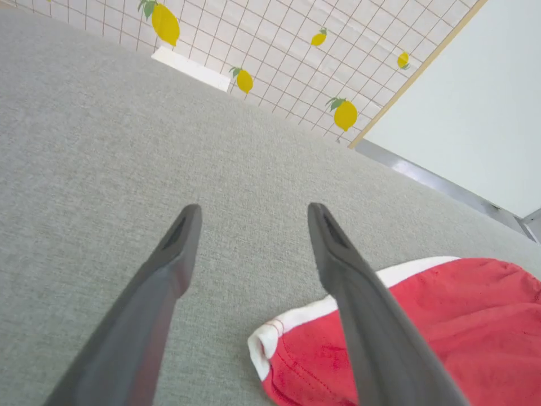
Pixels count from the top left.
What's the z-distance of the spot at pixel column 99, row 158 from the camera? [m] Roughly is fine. 0.19 metres
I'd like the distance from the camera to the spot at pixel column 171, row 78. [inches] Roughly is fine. 12 inches
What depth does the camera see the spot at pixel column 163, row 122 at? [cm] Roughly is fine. 24 centimetres
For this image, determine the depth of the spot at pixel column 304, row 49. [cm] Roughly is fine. 73 centimetres
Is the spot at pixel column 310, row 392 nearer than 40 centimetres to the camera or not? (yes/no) yes
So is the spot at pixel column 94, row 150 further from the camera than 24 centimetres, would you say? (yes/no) no
